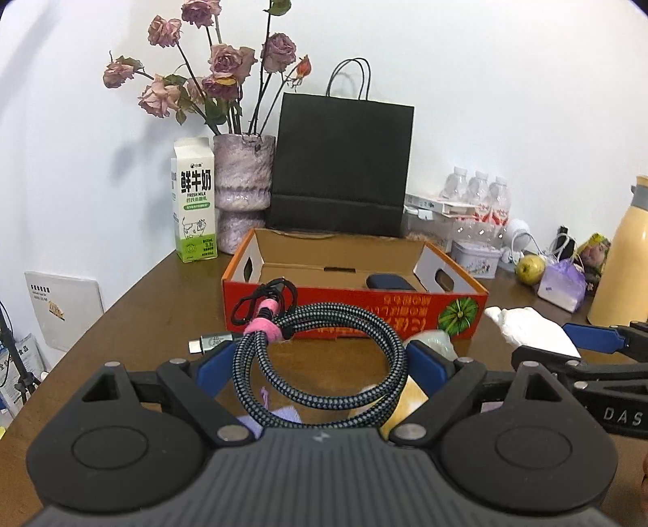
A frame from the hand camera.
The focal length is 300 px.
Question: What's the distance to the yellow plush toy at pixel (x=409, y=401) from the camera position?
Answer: 7.7 in

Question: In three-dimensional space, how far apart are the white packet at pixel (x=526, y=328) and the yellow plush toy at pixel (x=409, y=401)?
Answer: 3.8 in

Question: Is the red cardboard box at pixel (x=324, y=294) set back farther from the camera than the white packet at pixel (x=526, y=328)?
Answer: yes

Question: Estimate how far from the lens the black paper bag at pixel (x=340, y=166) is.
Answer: 21.2 in

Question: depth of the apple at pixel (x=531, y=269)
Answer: 21.7 in

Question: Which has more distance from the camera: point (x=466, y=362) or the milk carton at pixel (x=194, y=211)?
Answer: the milk carton at pixel (x=194, y=211)

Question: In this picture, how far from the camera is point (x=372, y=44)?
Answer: 21.0 in

